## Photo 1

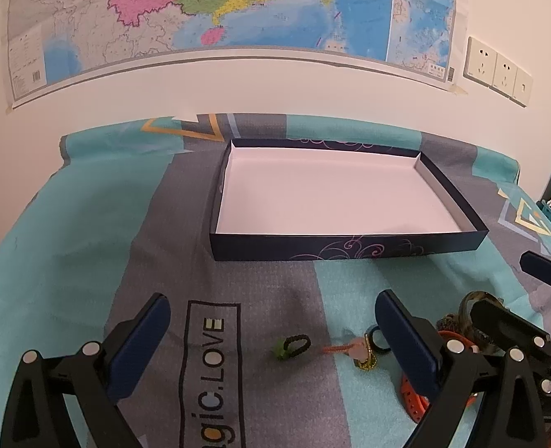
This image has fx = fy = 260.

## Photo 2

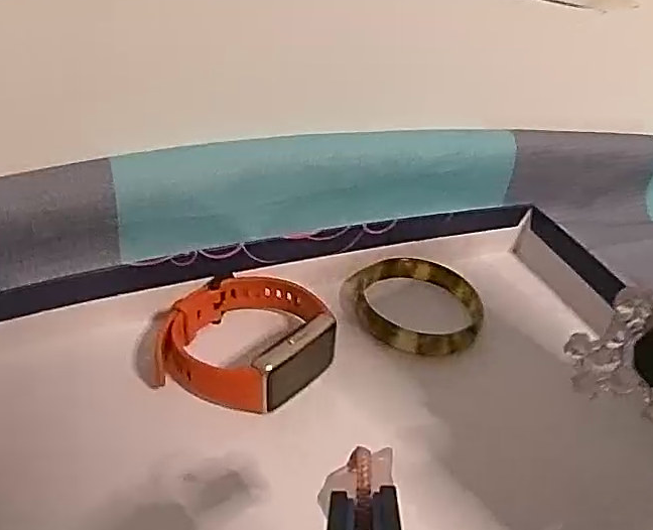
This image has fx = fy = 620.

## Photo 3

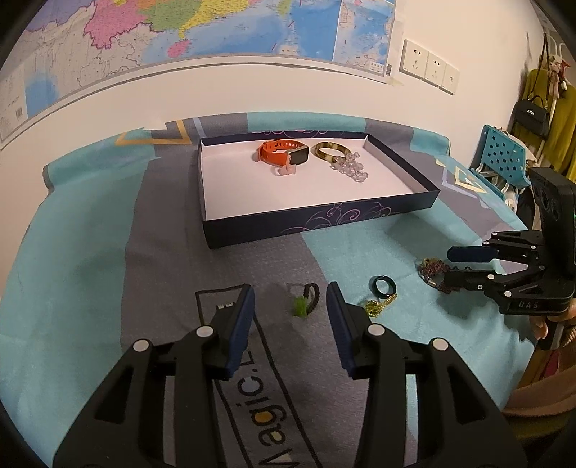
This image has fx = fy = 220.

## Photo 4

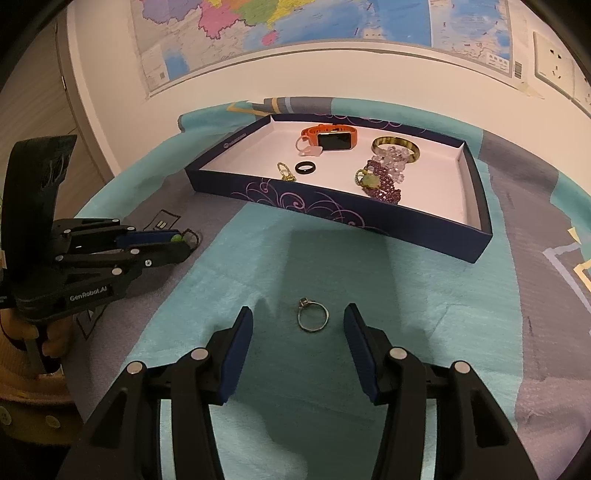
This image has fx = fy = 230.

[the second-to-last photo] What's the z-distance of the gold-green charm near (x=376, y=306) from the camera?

The camera is 15.5 centimeters from the gold-green charm near (x=376, y=306).

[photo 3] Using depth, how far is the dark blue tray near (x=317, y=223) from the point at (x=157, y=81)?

They're about 34.5 centimeters apart.

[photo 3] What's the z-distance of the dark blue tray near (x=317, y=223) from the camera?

Estimated at 20.9 centimeters.

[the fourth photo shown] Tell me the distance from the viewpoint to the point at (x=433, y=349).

Its depth is about 10.4 centimeters.

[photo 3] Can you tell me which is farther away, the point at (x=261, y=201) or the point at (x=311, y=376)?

The more distant is the point at (x=261, y=201).

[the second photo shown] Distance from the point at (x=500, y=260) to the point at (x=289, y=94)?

Best guess: 14.8 centimeters.

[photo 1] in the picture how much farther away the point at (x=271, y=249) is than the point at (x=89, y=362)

15.4 centimeters more distance.

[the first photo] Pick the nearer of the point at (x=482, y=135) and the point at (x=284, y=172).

The point at (x=284, y=172) is closer.

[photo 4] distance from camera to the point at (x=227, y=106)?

Around 40.7 centimeters.

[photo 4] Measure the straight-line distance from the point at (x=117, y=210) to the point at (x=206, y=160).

Close to 16.7 centimeters.

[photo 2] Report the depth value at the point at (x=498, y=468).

The camera is 22.1 centimeters from the point at (x=498, y=468).

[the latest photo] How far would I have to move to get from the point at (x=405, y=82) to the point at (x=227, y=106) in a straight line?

Roughly 36.6 centimeters in a straight line.

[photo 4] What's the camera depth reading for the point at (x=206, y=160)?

Somewhere near 24.5 centimeters.

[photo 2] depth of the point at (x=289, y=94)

Roughly 32.9 centimeters.

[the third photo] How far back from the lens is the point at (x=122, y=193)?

About 22.6 centimeters.

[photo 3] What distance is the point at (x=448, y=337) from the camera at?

The point at (x=448, y=337) sits about 13.8 centimeters away.

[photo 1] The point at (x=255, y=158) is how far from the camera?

Somewhere near 34.2 centimeters.

